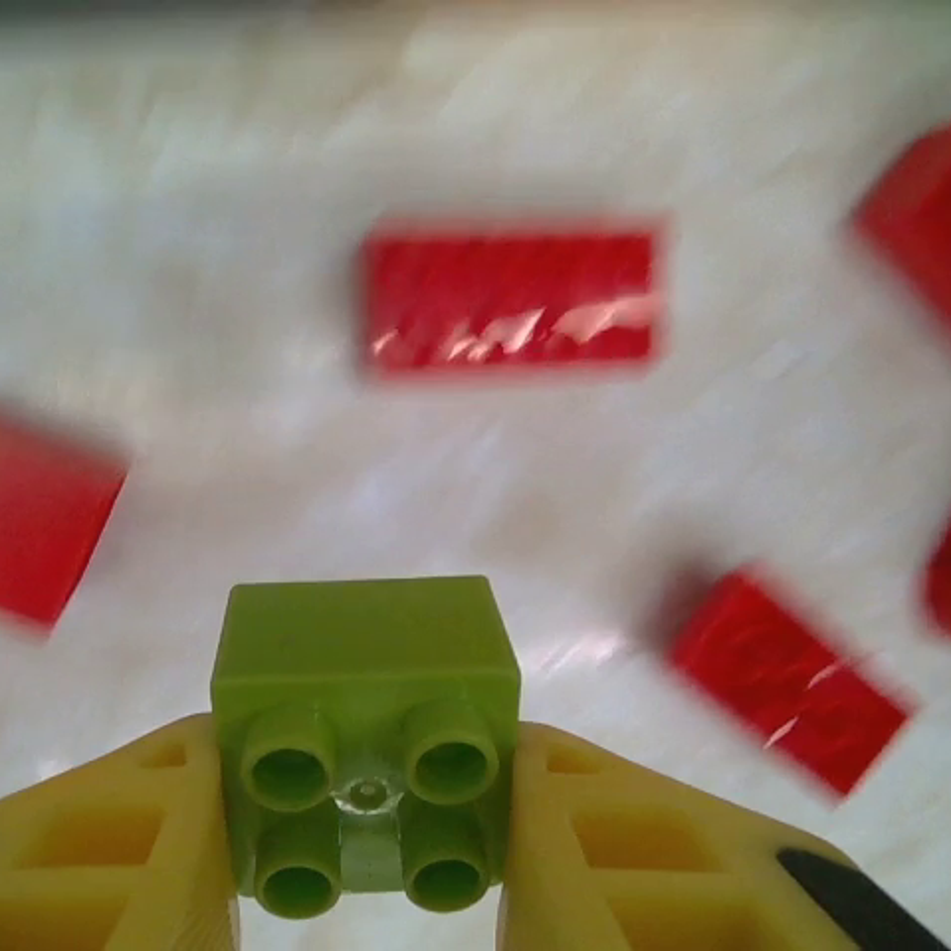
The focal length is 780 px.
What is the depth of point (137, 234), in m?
0.17
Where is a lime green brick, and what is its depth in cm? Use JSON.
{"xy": [361, 682], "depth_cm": 8.0}
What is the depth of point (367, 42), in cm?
16.7
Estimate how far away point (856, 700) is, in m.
0.19
